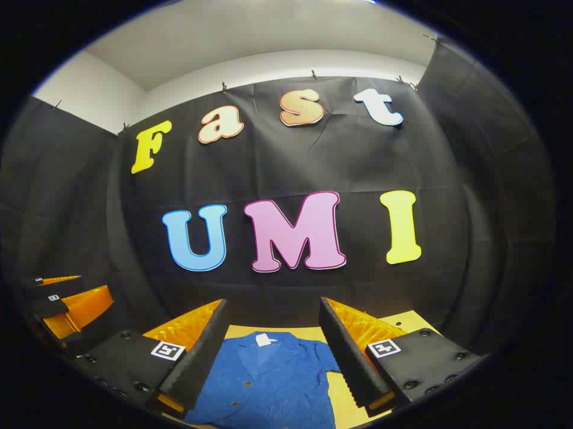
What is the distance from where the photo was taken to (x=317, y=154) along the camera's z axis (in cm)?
70.5

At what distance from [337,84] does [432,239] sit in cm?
95.2

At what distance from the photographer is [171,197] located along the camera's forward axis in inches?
29.59

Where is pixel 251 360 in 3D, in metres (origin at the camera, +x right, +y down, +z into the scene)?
(-0.095, 0.514, 0.416)

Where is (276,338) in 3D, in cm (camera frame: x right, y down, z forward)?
(-2.8, 52.2, 56.6)

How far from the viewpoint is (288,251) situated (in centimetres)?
67.1

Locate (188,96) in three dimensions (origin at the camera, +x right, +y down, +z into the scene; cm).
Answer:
(-61.1, -88.1, 88.9)

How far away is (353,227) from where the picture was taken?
63.8cm

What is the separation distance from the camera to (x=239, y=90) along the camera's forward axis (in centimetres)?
83.9

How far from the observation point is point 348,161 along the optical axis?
2.239 feet

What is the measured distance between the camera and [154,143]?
81.7 centimetres

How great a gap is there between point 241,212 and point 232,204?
53mm

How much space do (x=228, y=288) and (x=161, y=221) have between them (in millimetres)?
464

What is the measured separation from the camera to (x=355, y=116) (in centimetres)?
71.6

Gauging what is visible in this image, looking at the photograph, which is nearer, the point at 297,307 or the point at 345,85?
the point at 297,307

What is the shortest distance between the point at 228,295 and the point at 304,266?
1.161ft

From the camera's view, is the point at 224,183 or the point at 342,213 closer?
the point at 342,213

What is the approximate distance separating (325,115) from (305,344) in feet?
3.38

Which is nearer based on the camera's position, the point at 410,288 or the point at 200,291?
the point at 410,288

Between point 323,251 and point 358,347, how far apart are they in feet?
1.95

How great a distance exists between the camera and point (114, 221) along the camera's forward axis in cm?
71.8
